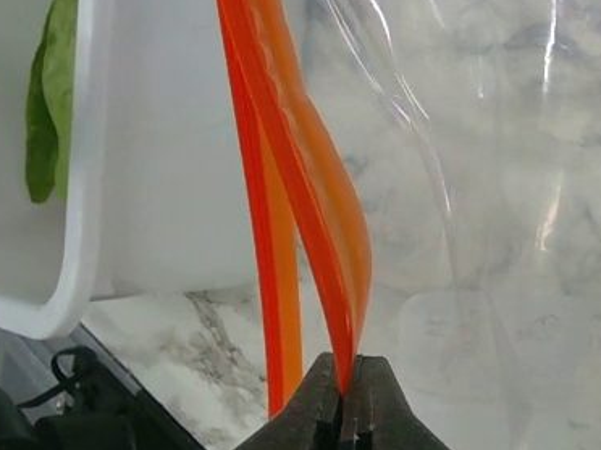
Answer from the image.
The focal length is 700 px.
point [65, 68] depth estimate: 19.9 in
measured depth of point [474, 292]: 12.8 in
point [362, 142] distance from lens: 15.1 in
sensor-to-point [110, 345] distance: 22.9 in
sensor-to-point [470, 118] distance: 13.1 in
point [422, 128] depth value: 13.9 in
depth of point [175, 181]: 13.6 in
